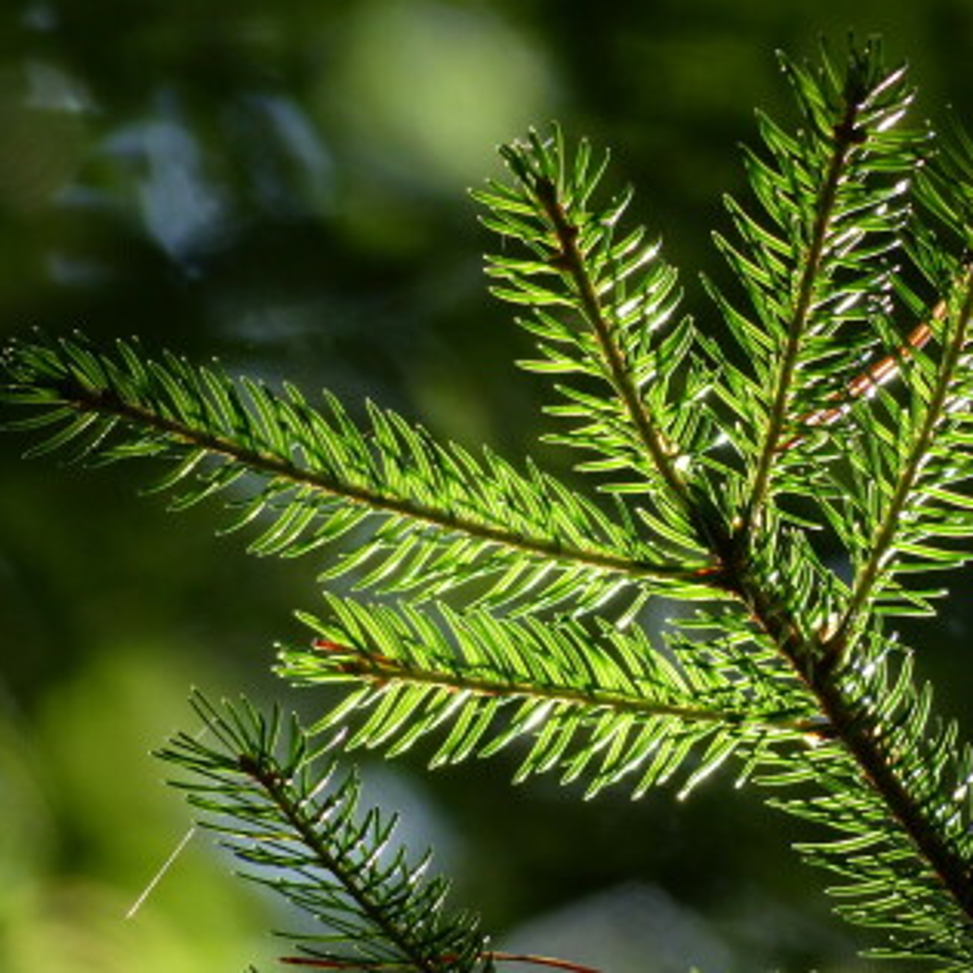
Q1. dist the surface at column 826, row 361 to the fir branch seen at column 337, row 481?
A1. 6.9 centimeters

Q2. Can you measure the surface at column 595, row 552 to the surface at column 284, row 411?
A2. 4.7 centimeters

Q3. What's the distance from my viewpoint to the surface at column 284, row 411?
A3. 29.6 centimeters

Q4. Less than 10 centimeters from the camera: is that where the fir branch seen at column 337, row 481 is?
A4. no

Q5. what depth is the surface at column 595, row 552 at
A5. 29.6 centimeters

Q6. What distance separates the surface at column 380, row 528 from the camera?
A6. 29.7 centimeters

